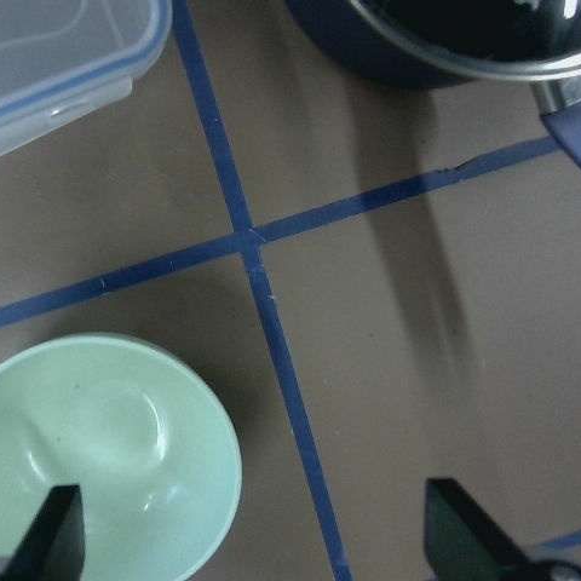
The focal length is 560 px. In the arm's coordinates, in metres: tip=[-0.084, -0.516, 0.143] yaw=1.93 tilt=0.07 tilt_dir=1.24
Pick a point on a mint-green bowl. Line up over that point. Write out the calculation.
Mint-green bowl: pixel (102, 412)
Spot straight below the gripper: (215, 354)
Offset right in the image ~ -0.062 m
Offset up in the image ~ -0.028 m
Image right, in the arm's axes = (cos(yaw), sin(yaw)) = (cos(1.93), sin(1.93)) = (-0.352, 0.936)
Image up, in the arm's axes = (-sin(yaw), cos(yaw)) = (-0.936, -0.352)
Move = offset right * image right + offset up * image up = -0.062 * (-0.352, 0.936) + (-0.028) * (-0.936, -0.352) = (0.048, -0.048) m
Goal = tip + move = (-0.084, -0.516) + (0.048, -0.048) = (-0.036, -0.564) m
Distance to move = sqrt(0.048**2 + (-0.048)**2) = 0.068 m
Lined up before moving (within 0.02 m)? 0.068 >= 0.02, so no
